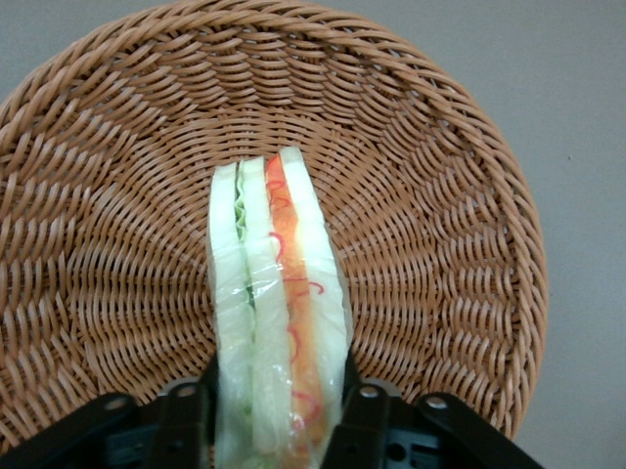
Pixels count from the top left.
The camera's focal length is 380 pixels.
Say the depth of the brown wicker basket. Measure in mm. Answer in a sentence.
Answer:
Relative to the camera, the brown wicker basket sits at a depth of 209 millimeters.
